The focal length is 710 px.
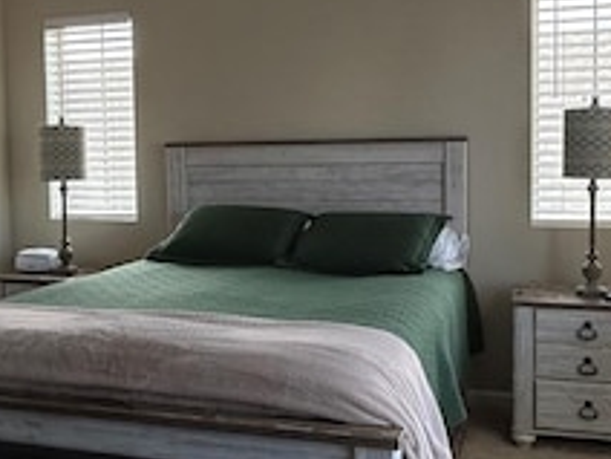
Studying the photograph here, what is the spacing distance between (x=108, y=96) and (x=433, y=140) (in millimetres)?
1890

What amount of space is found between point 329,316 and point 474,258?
1466mm

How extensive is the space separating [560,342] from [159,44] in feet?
8.34

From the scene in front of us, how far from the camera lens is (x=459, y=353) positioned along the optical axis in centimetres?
286

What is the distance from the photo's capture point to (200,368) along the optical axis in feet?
5.58

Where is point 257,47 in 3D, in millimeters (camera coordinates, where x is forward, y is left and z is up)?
(3687, 247, 958)

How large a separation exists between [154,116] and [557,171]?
2.15 m

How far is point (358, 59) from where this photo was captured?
3531 millimetres

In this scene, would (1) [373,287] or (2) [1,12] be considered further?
(2) [1,12]

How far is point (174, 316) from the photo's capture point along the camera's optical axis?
2.13 meters

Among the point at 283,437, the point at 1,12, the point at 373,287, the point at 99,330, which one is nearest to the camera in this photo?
the point at 283,437

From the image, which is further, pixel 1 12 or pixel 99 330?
pixel 1 12

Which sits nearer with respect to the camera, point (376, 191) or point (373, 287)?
point (373, 287)

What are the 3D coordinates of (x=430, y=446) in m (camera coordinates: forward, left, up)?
(1.73, -0.30, -0.52)

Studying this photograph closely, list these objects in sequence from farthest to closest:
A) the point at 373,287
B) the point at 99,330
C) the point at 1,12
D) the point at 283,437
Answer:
the point at 1,12, the point at 373,287, the point at 99,330, the point at 283,437

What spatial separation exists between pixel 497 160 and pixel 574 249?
55cm

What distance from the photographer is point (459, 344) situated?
286 cm

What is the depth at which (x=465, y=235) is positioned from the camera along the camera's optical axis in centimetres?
338

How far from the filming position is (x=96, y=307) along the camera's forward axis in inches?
91.2

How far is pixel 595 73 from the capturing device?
3.24 metres

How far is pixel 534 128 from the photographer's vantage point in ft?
10.9

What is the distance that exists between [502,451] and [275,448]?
5.45 feet

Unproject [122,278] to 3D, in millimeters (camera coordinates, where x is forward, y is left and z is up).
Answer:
(2847, 729, -192)
